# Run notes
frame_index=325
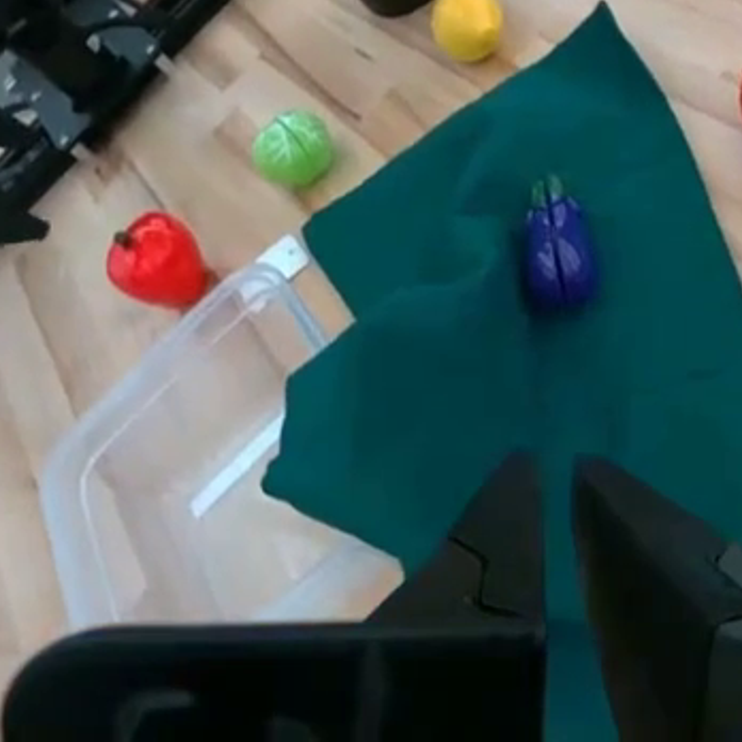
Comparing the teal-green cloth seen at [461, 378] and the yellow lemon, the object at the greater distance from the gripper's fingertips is the yellow lemon.
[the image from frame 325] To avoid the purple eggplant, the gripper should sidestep left.
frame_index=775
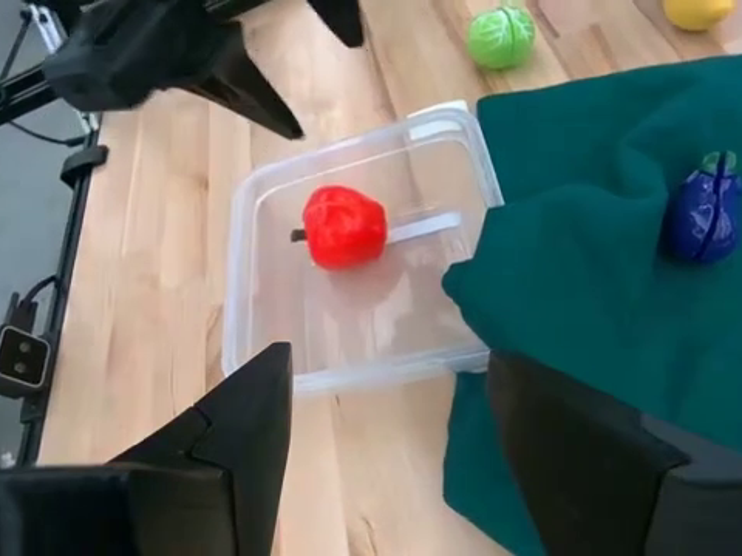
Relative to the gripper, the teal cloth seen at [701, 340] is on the right.
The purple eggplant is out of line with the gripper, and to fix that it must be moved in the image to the left.
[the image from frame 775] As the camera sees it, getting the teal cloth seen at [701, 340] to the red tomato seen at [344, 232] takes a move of 18.9 centimeters left, 6.3 centimeters up and 6.4 centimeters forward.
